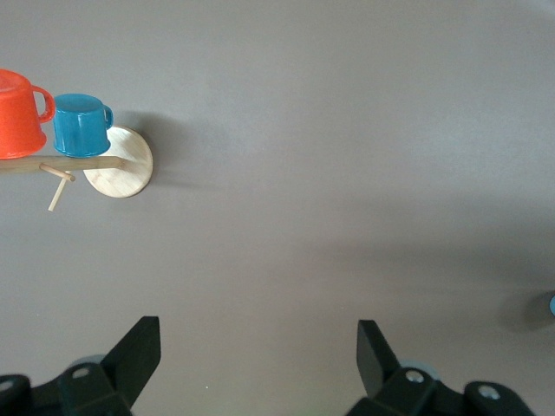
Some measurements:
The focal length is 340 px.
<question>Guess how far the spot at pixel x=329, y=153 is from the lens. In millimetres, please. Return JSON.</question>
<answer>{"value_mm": 602}</answer>
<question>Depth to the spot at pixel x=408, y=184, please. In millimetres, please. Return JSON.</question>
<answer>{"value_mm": 605}</answer>
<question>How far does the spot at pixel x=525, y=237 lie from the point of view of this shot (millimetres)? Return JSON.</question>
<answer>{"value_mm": 611}</answer>
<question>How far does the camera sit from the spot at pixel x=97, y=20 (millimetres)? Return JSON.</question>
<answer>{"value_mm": 583}</answer>
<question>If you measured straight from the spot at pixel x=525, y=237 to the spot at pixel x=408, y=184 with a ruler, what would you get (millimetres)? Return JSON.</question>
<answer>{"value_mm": 239}</answer>
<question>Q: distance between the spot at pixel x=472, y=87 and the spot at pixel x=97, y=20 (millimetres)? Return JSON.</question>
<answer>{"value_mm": 661}</answer>
